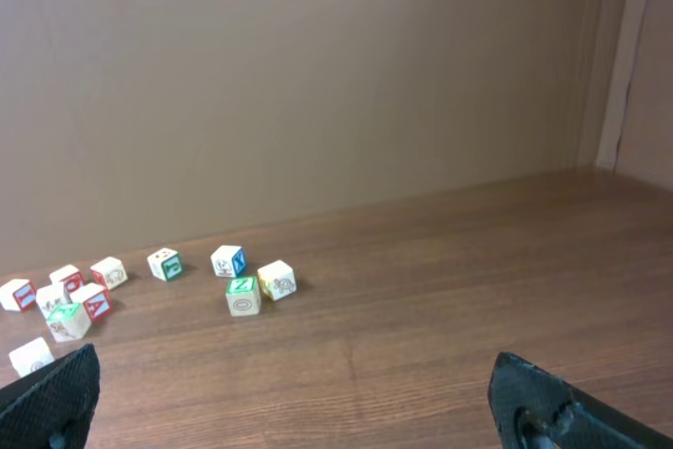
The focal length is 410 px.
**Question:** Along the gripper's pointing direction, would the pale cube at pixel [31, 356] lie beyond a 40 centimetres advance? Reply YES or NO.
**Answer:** NO.

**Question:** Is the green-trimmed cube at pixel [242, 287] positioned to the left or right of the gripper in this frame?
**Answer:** Left.

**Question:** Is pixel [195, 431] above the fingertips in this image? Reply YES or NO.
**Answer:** NO.

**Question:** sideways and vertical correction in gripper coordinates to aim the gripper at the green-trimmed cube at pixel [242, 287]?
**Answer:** 5.8 centimetres left, 17.0 centimetres down.

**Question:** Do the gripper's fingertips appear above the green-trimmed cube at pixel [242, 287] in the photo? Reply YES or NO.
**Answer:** NO.

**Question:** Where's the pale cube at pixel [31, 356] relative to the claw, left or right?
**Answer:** Left.

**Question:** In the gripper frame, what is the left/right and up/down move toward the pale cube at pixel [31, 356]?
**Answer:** 25.1 centimetres left, 20.1 centimetres down.

